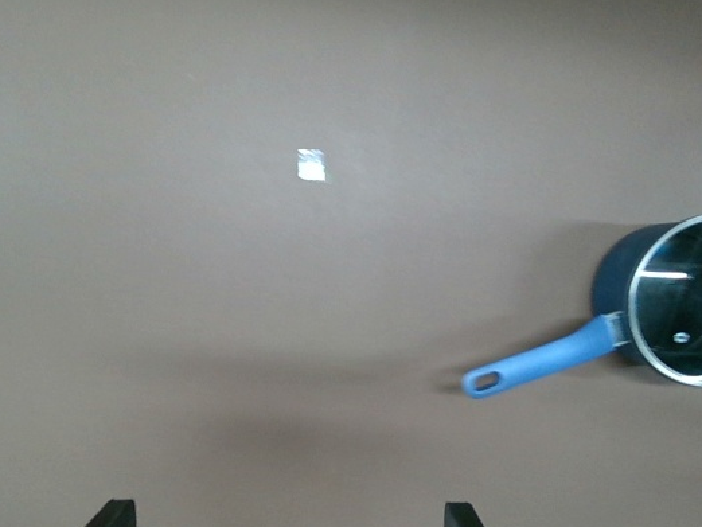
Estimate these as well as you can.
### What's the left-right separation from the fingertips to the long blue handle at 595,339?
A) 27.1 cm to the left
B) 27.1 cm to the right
B

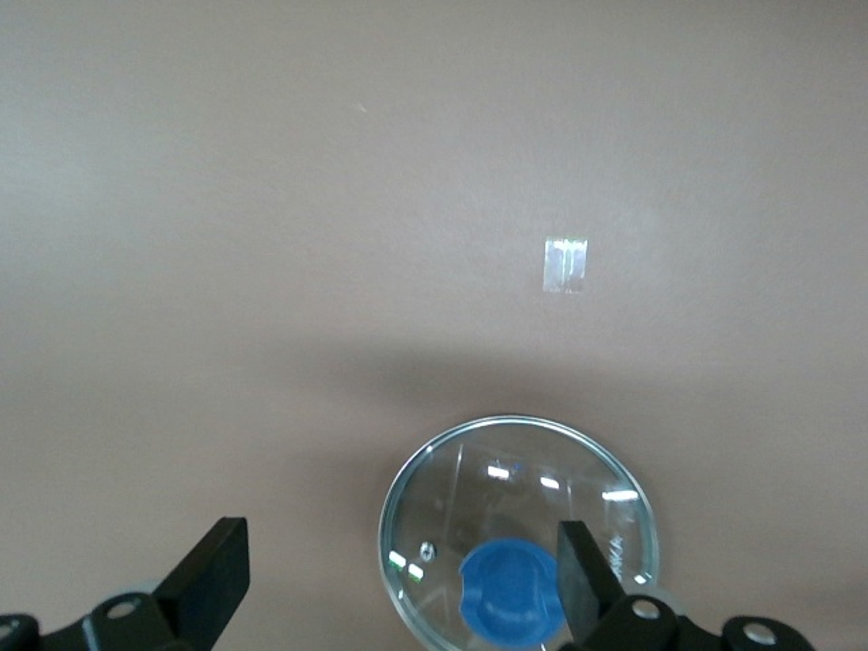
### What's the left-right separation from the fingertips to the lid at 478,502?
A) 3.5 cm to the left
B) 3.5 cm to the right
B

